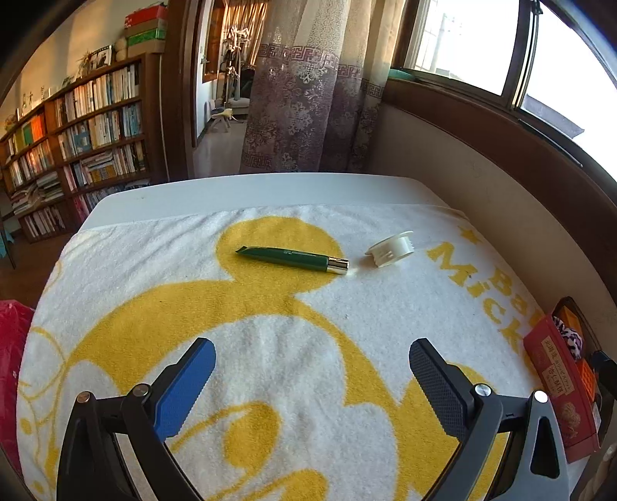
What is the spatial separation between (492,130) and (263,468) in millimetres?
653

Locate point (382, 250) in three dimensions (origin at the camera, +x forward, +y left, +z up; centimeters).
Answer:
(25.7, -7.9, 2.2)

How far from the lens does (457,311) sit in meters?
0.25

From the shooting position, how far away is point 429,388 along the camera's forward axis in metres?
0.08

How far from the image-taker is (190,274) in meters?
0.24

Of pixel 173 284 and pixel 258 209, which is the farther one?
pixel 258 209

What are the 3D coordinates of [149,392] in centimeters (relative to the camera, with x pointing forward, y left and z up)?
(6.1, 5.7, -4.3)

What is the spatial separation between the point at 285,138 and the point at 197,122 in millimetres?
2470

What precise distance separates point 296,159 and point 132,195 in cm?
46.9

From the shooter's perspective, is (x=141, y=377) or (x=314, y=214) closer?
(x=141, y=377)

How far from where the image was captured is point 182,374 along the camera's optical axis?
7.7 cm

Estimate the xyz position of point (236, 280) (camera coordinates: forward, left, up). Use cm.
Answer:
(24.2, 7.9, -1.1)

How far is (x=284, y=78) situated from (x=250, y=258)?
55.7 cm

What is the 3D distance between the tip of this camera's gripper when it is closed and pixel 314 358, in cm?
7.5

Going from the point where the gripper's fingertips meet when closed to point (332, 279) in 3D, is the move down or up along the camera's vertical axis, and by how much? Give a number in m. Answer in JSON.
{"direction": "up", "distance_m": 0.025}

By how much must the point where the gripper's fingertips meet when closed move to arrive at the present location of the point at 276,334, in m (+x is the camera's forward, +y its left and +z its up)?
(0.075, 0.031, -0.022)

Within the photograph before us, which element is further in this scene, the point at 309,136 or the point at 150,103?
the point at 150,103

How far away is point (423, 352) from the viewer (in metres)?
0.09

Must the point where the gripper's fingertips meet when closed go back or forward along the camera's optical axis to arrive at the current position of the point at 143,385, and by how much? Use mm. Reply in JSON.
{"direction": "back", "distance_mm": 66}

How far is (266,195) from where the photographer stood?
382 millimetres

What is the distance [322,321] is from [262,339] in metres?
0.06

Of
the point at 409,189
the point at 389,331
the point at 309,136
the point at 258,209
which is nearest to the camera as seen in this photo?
the point at 389,331

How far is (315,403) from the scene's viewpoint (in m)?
0.17

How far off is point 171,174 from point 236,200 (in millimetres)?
1431

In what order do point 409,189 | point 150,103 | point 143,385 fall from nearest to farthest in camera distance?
point 143,385
point 409,189
point 150,103

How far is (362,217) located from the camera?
36.3 centimetres

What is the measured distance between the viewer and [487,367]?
0.19m
